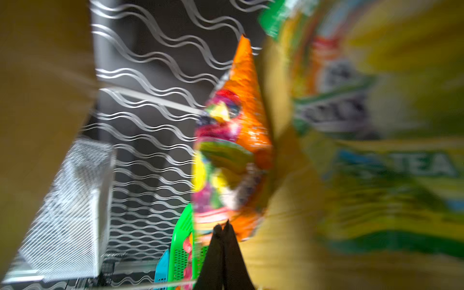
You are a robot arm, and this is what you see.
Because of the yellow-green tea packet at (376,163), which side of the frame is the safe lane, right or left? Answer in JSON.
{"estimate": "left"}
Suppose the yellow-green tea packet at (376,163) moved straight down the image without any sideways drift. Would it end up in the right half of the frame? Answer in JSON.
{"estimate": "yes"}
